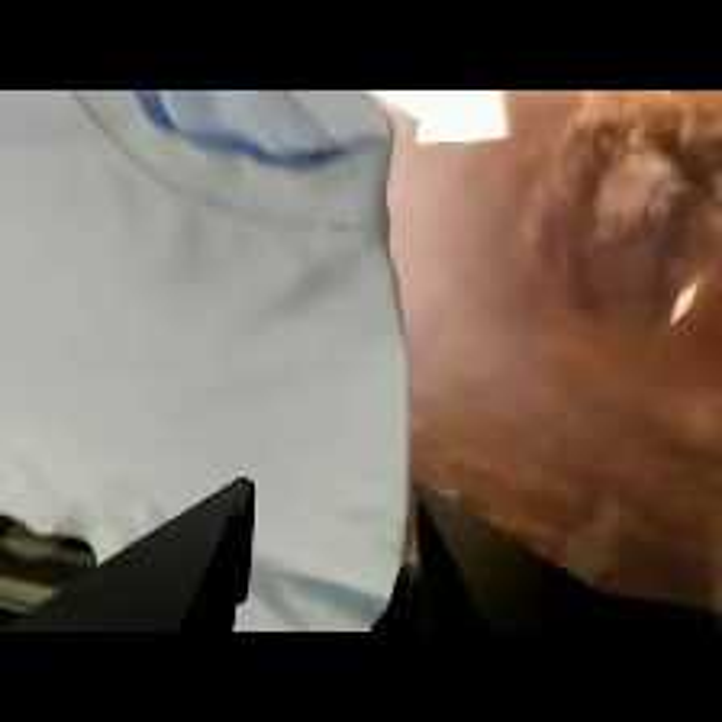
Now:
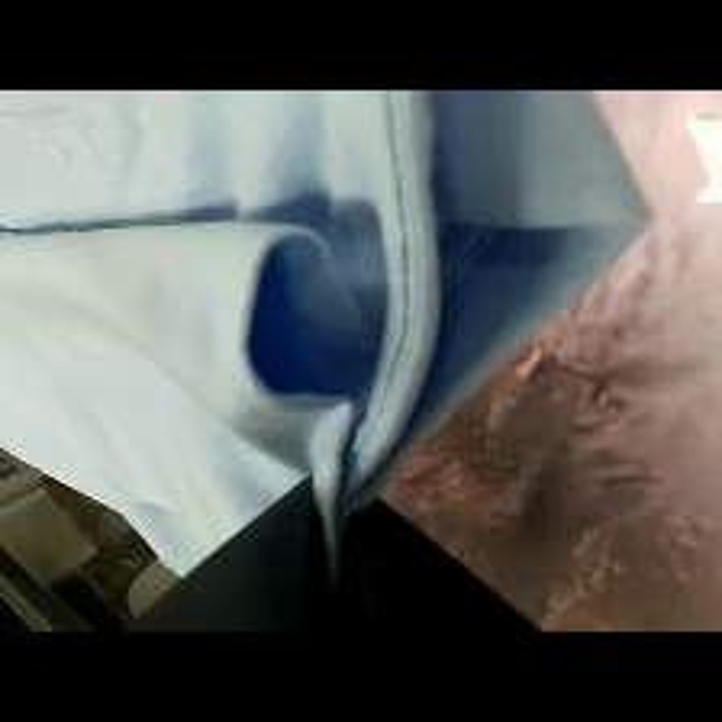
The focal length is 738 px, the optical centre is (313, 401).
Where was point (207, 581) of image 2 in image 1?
on the gripper
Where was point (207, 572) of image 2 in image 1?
on the gripper
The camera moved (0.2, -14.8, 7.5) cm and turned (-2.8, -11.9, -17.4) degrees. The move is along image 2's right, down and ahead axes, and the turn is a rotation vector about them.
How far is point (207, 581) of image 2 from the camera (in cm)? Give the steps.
Same point in image 1: it moves with the camera, so can't triangulate
Depth by eye ≈ 11.3 cm
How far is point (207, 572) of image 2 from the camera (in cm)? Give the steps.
Same point in image 1: it moves with the camera, so can't triangulate
Depth by eye ≈ 11.6 cm
